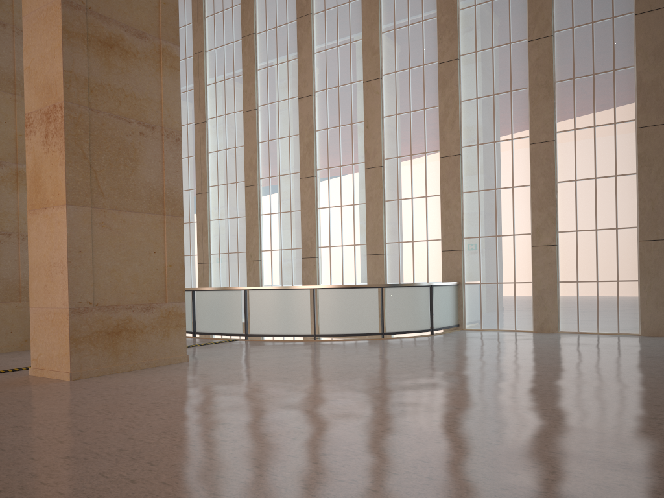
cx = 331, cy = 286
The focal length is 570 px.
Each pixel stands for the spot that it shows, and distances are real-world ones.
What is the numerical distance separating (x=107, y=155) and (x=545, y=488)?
1086 centimetres

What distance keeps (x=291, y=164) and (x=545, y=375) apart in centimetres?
1738

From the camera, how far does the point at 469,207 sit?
21019 mm

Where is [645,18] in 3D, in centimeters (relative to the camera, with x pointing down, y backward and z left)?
(-823, -1761, -962)

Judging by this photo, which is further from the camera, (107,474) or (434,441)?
(434,441)

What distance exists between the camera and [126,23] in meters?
12.7

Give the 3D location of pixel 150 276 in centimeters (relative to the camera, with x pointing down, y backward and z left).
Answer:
(-23, -1316, 416)

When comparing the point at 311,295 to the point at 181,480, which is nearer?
the point at 181,480

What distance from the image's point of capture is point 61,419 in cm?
814

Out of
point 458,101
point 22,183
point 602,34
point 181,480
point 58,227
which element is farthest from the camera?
point 458,101

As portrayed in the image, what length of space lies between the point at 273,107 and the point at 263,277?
776 cm

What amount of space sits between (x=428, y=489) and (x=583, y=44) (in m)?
18.3

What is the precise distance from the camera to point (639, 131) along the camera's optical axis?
1776 centimetres

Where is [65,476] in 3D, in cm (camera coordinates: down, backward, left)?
(187, -565, 262)

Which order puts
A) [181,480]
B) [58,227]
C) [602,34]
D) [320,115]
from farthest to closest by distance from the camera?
1. [320,115]
2. [602,34]
3. [58,227]
4. [181,480]

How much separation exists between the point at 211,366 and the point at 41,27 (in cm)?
795

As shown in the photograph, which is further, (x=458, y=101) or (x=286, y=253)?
(x=286, y=253)

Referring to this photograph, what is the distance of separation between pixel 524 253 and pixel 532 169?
9.47 feet

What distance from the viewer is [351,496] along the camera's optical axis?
4984mm

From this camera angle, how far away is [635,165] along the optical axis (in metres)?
18.0

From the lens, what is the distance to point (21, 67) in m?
17.3

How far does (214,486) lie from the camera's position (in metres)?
5.29

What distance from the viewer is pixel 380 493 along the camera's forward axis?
504cm
